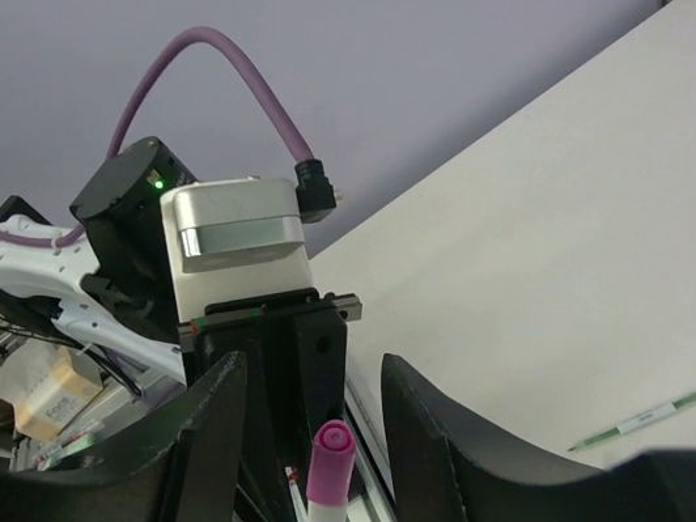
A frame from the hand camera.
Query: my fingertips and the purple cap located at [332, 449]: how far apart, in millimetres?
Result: around 24 mm
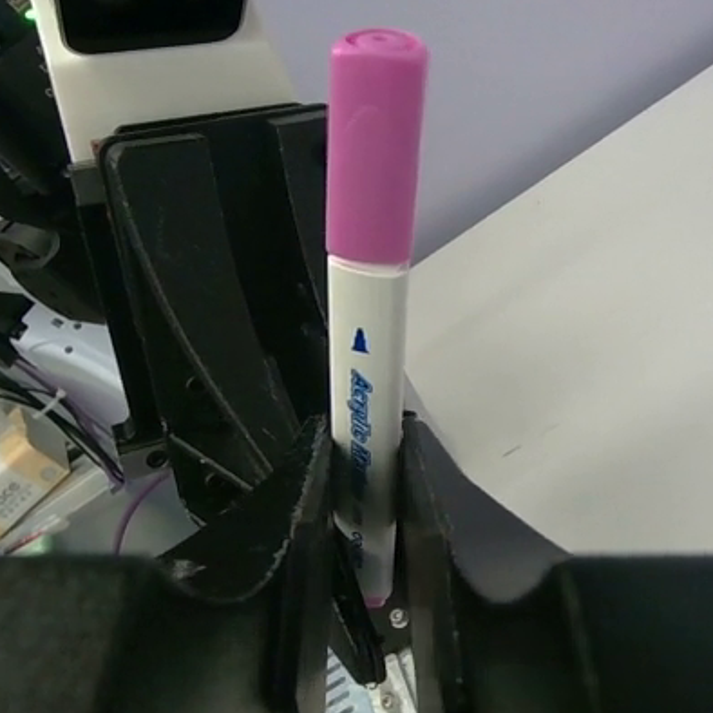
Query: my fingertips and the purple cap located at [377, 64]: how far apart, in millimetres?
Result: around 81 mm
